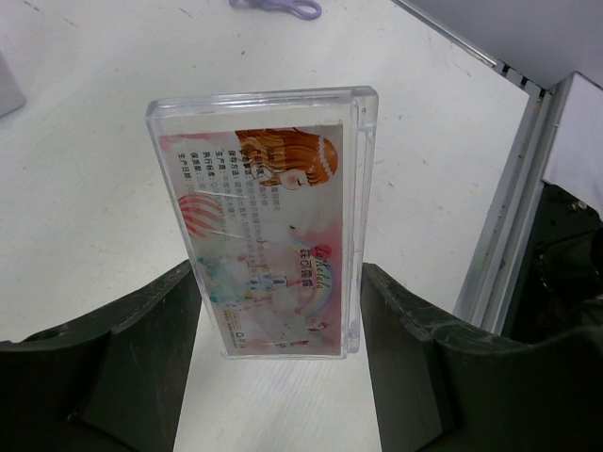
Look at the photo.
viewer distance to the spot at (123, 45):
0.336 metres
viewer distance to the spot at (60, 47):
0.320 metres
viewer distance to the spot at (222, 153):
0.103 metres
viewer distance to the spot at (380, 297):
0.111 metres
